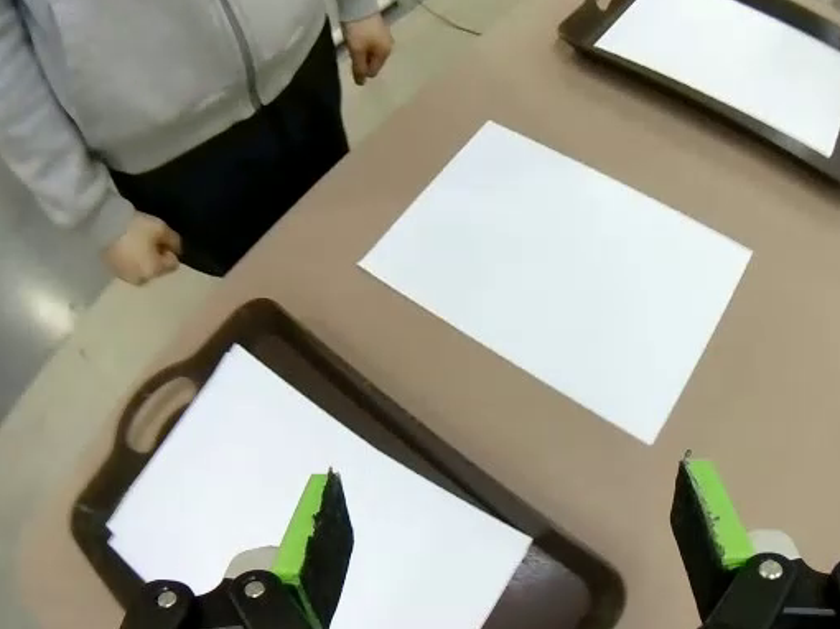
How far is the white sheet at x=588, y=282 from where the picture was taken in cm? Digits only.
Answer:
51.5
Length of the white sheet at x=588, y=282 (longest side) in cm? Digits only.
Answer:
29.3
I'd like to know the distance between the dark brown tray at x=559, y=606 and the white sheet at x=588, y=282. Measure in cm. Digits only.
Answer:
27.0
